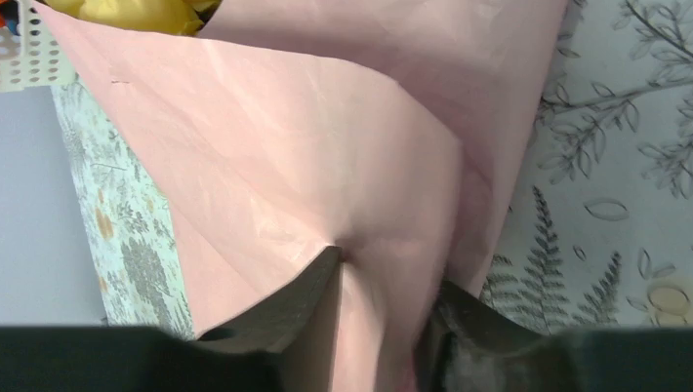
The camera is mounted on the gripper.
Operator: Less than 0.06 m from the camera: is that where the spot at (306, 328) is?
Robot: No
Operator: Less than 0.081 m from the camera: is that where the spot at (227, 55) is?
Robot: No
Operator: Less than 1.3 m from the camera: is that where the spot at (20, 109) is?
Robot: Yes
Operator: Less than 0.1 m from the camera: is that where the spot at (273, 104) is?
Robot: No
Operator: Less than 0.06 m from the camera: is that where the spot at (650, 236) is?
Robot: No
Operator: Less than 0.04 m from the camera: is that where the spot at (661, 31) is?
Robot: No
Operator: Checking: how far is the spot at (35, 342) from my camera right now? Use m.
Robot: It's 0.035 m away.
